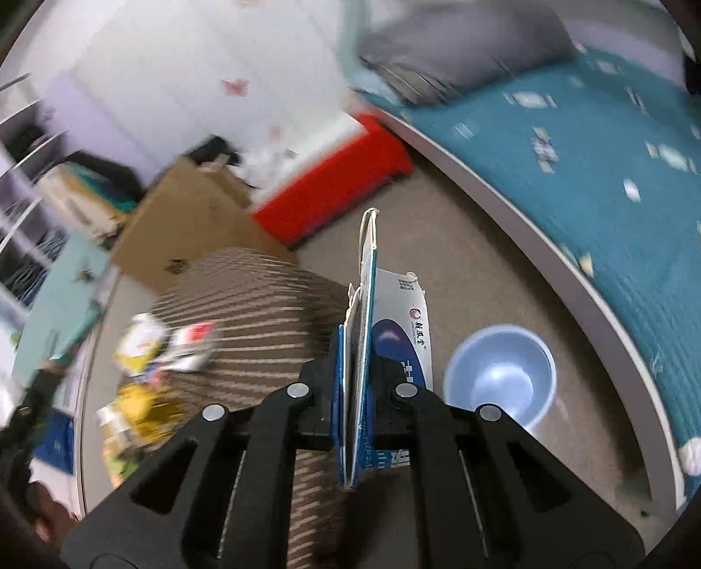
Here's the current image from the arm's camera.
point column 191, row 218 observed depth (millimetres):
796
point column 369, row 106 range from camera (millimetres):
1176
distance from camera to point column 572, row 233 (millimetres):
361
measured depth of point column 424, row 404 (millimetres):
70
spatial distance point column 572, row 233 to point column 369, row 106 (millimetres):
1200
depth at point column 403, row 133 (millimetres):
979
